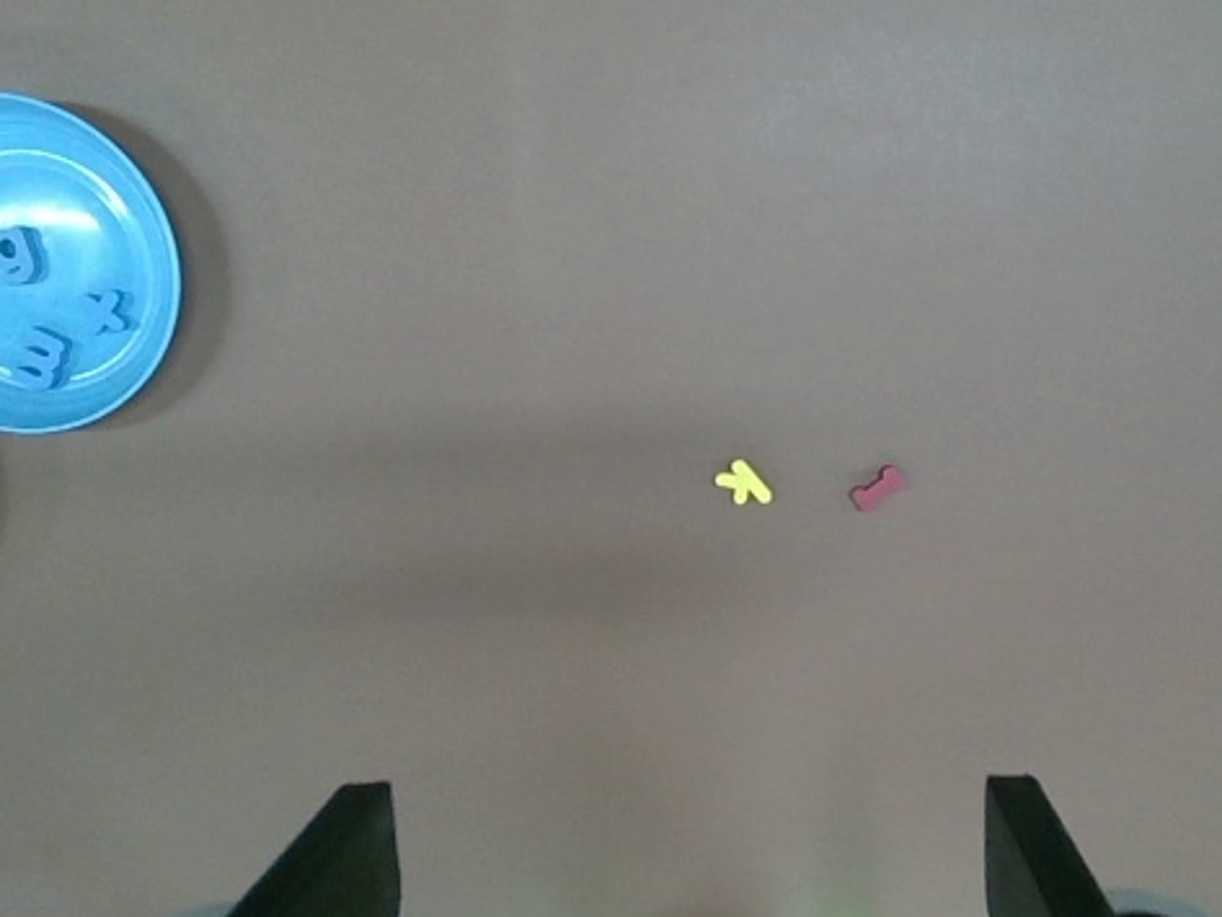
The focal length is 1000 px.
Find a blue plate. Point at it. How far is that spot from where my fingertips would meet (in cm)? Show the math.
Where the fingertips would meet: at (691, 796), depth ≈ 16.4 cm
Blue plate: at (55, 285), depth ≈ 60.4 cm
Forward = object depth - fingertip depth = 60.4 - 16.4 = 44.0 cm
Right of the fingertips ≈ -41.7 cm
Down from the fingertips ≈ -15.0 cm
Straight-line distance = √(forward² + right² + down²) = √(44.0² + (-41.7)² + (-15.0)²) = 62.4 cm
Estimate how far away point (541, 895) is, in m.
0.695
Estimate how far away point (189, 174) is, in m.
0.597
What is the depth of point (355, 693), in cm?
66.5
